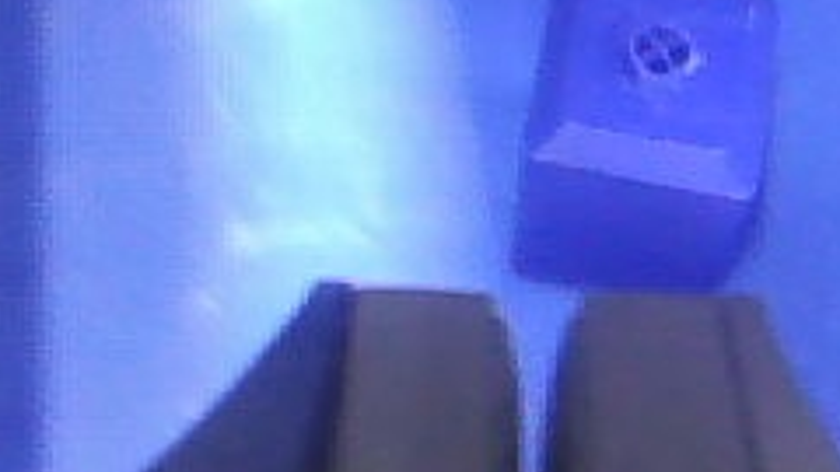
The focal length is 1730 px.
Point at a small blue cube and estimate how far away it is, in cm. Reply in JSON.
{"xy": [656, 71], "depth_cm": 33.0}
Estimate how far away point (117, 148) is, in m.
0.41
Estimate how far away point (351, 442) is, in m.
0.10
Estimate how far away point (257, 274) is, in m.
0.39
